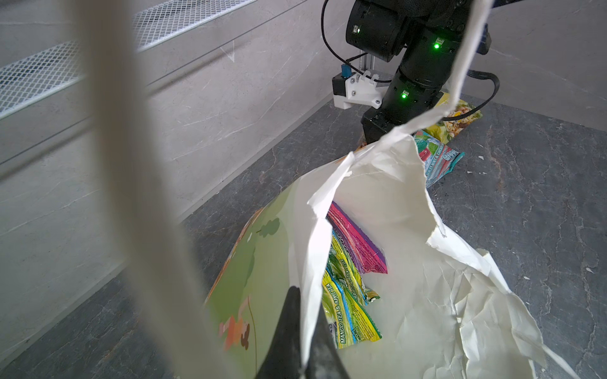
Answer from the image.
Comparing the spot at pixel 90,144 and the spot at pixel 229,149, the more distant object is the spot at pixel 229,149.
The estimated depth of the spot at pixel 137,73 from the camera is 32.2 centimetres.
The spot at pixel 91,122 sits 30.8 centimetres from the camera.
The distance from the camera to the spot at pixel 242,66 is 43.1 centimetres.
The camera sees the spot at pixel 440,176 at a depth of 38.8 centimetres.
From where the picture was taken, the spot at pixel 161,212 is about 43.0 centimetres away.
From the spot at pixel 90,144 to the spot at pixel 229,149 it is 22.8 centimetres.
